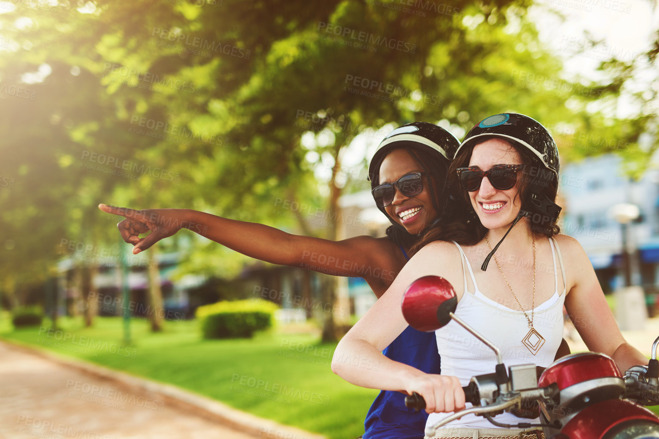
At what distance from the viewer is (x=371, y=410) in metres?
2.51

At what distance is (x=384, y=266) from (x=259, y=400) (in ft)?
21.4

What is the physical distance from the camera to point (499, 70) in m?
9.07

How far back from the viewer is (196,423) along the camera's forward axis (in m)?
8.04

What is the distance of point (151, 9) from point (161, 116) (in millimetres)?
3169

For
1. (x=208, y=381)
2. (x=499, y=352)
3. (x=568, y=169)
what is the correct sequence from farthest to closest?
(x=568, y=169), (x=208, y=381), (x=499, y=352)

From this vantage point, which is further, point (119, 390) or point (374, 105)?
point (119, 390)

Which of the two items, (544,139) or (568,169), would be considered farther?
(568,169)

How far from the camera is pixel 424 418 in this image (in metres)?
2.33

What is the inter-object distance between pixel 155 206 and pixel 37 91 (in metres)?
7.69

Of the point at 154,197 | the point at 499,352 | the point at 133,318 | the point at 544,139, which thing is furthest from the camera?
the point at 133,318

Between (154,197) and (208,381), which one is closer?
(208,381)

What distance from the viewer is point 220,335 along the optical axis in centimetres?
1938

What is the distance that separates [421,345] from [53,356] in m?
18.4

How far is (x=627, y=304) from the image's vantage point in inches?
560

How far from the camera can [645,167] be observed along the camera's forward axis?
6.69 m

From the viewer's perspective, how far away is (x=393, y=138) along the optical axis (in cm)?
248

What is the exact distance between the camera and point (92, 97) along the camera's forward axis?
684cm

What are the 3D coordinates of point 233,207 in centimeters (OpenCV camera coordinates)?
(-182, -23, 1141)

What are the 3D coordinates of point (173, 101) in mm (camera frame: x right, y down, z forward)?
(-1894, -1437, 7312)

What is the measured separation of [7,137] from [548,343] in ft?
24.4

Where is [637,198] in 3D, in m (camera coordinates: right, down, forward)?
(17.96, -1.25, 35.25)

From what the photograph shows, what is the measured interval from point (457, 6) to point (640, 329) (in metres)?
11.7
